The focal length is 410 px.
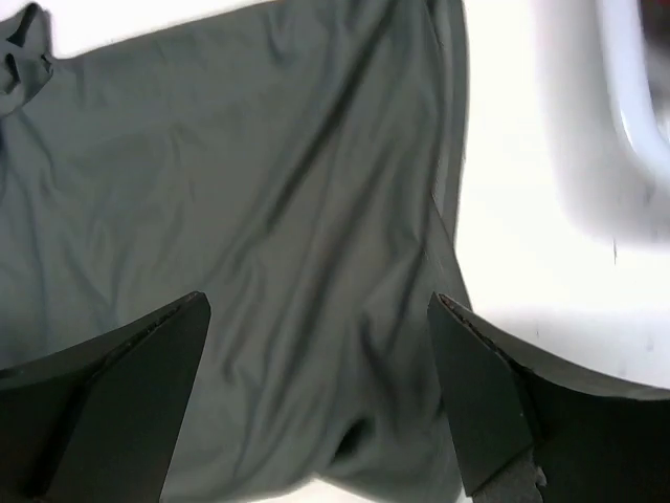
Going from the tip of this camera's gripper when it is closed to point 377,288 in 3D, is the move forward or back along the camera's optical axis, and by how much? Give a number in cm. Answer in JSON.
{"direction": "forward", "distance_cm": 14.2}

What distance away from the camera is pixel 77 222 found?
1.227ft

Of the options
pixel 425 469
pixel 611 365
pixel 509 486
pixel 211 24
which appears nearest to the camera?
pixel 509 486

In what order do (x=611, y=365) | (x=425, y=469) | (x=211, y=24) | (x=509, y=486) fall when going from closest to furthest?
(x=509, y=486) < (x=611, y=365) < (x=425, y=469) < (x=211, y=24)

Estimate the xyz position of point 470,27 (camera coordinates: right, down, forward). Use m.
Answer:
(0.092, -0.157, 0.276)

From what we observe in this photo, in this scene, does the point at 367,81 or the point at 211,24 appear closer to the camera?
the point at 367,81

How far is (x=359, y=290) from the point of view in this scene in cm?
29.6

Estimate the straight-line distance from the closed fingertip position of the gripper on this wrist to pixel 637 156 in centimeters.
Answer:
13.8

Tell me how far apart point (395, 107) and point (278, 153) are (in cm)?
9.4

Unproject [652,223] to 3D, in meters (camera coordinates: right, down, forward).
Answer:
(0.191, -0.020, 0.243)

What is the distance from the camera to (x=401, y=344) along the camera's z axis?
0.28 m

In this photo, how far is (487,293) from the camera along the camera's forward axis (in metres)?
0.27

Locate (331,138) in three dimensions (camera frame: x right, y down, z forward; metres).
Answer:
(-0.003, -0.088, 0.304)

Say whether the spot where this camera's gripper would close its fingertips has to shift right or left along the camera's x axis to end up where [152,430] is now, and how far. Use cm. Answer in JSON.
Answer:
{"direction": "left", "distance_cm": 4.1}

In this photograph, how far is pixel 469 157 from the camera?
0.28 m

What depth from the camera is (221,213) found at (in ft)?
1.08

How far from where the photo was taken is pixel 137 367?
0.10 metres

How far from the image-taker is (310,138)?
309mm

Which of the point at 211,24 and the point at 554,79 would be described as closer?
the point at 554,79

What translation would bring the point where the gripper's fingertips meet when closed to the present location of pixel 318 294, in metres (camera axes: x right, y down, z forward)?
(-0.006, 0.011, 0.155)

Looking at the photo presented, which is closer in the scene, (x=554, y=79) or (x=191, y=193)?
(x=554, y=79)

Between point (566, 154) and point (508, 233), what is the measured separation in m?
0.06

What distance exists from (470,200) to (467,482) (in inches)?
7.91

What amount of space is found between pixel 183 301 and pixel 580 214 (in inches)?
9.47

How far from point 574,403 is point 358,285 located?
23.6 centimetres

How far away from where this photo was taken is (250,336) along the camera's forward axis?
1.050 ft

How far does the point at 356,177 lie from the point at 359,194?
1.3 cm
